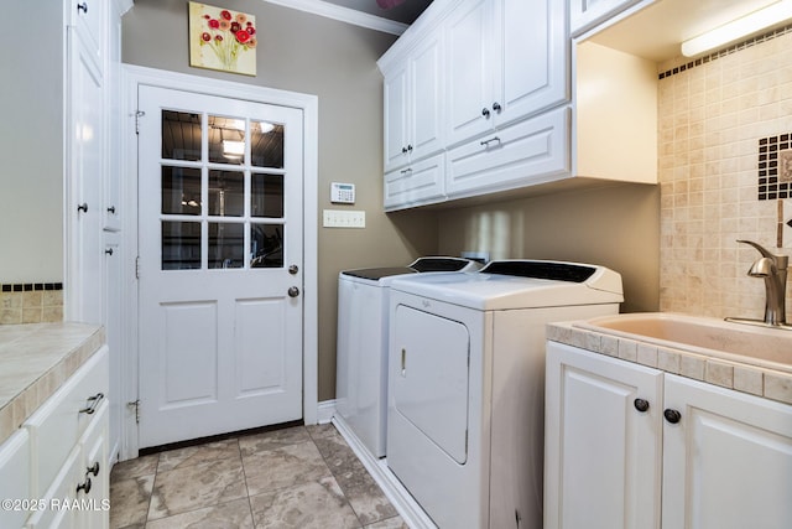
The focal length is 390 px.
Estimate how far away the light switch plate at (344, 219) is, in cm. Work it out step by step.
Endpoints: (322, 218), (365, 219)
Physical size ≈ 28.7 cm
Size in the image = √((365 - 322)² + (219 - 218)²) = 43 px
Distance from the camera = focal length × physical size / size in the image = 390 × 28.7 / 43 = 260.3 cm
